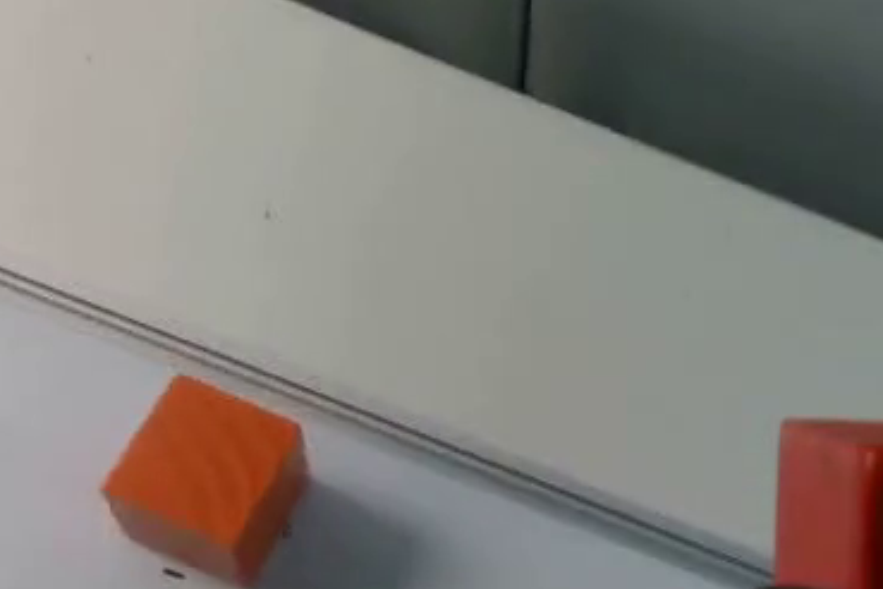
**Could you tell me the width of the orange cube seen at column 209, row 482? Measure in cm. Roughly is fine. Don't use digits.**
Six centimetres

